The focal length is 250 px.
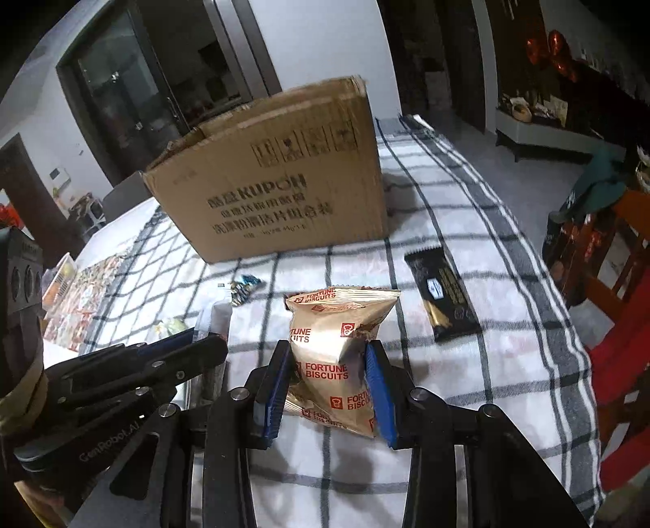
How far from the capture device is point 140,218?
23.08 inches

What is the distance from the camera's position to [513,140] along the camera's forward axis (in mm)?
1411

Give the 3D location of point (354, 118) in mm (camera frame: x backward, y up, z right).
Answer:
(-153, 116, 18)

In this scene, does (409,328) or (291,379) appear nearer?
(291,379)

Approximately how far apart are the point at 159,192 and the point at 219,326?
17.4cm

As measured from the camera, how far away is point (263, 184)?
20.4 cm

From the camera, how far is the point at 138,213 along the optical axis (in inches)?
24.72

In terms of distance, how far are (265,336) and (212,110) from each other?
372.8cm

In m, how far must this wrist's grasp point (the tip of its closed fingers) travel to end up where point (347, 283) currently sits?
0.108

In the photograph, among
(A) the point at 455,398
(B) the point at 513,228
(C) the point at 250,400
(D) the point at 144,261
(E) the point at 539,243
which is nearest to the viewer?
(C) the point at 250,400

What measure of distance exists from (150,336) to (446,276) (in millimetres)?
341

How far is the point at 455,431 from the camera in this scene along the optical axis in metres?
0.060

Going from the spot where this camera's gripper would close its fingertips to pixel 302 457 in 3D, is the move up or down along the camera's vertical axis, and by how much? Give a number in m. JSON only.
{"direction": "down", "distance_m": 0.089}

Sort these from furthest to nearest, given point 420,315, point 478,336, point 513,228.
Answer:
1. point 513,228
2. point 420,315
3. point 478,336

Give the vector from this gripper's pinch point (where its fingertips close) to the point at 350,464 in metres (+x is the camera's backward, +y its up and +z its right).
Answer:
(-0.004, -0.086, 0.013)

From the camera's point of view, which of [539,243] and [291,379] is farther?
[539,243]

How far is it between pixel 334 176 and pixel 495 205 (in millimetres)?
200

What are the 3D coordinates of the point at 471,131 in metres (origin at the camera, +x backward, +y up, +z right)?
(-1.990, 1.564, 1.501)

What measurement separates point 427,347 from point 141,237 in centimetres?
62.3

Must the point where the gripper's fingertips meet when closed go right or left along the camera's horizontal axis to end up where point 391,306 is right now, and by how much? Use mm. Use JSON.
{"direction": "right", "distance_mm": 28}

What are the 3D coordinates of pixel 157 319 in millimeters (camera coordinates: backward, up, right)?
(-272, -51, -225)

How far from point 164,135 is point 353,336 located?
190.2 cm

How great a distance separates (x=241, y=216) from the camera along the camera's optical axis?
236mm

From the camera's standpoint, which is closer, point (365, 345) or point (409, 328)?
point (365, 345)

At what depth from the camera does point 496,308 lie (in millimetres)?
173

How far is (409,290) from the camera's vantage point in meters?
0.209

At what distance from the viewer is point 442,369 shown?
6.27 inches
